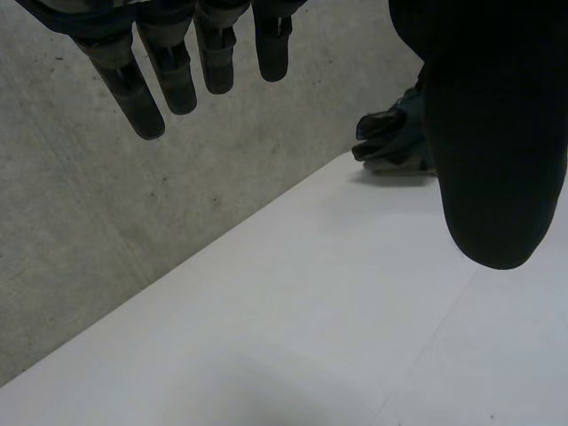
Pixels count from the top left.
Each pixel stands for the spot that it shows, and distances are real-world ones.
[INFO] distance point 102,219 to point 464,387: 61.3 cm.
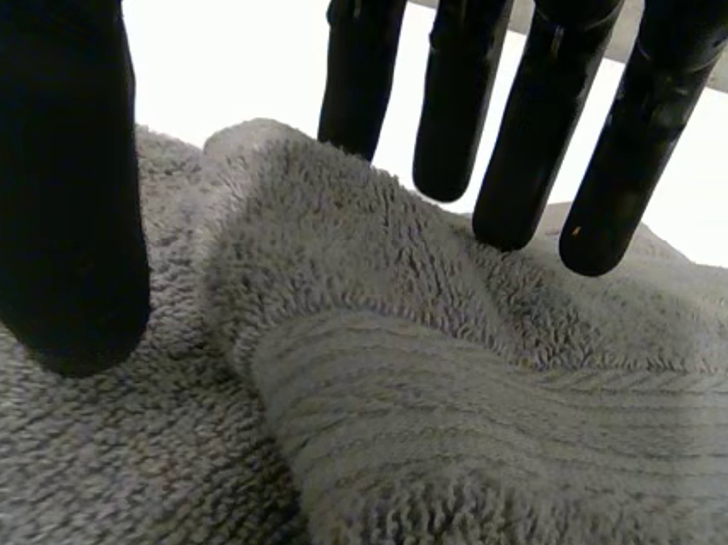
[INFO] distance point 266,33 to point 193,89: 13.0 cm.
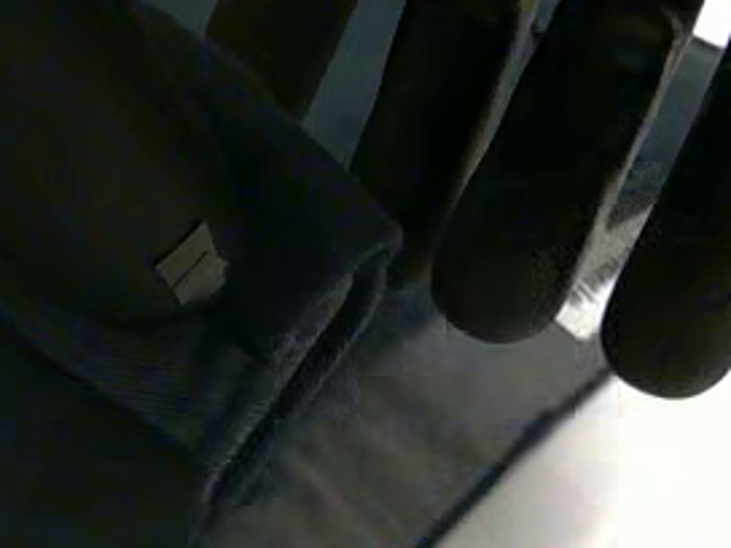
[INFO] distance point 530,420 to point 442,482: 2.9 cm.
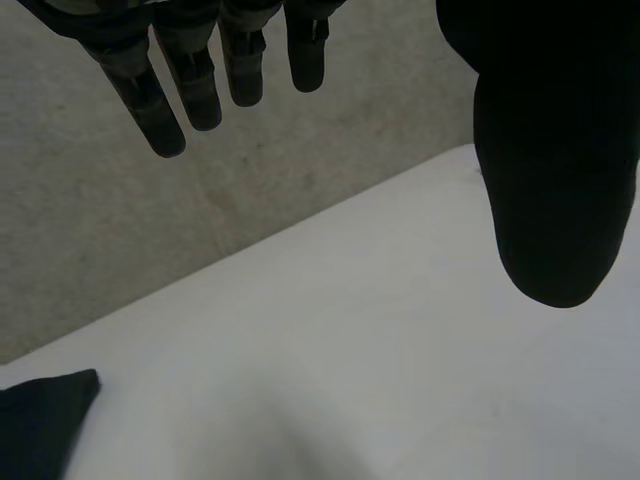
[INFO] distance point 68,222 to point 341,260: 42.3 cm.
